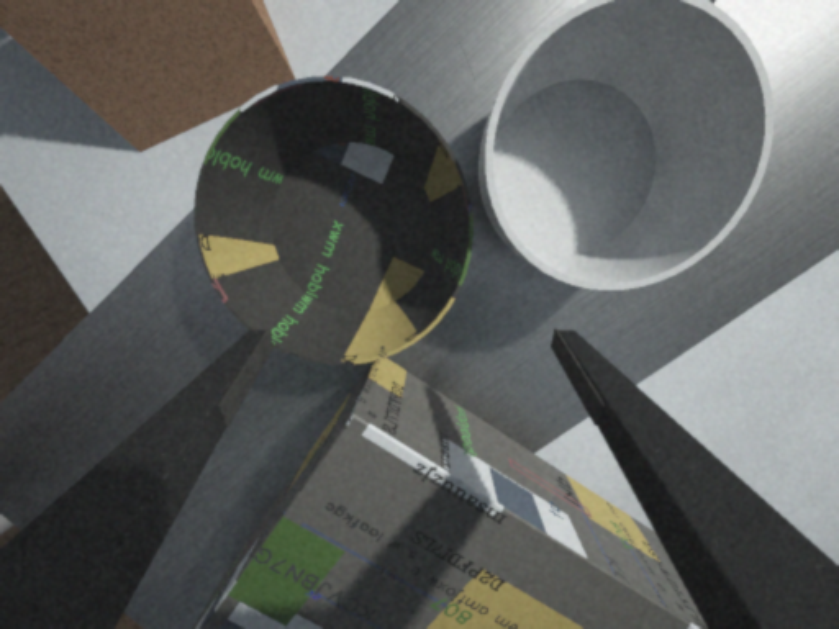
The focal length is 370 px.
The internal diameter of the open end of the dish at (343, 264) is 116 millimetres.
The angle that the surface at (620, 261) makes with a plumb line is 7 deg.
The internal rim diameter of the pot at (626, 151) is 97 millimetres.
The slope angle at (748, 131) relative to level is 89 deg.
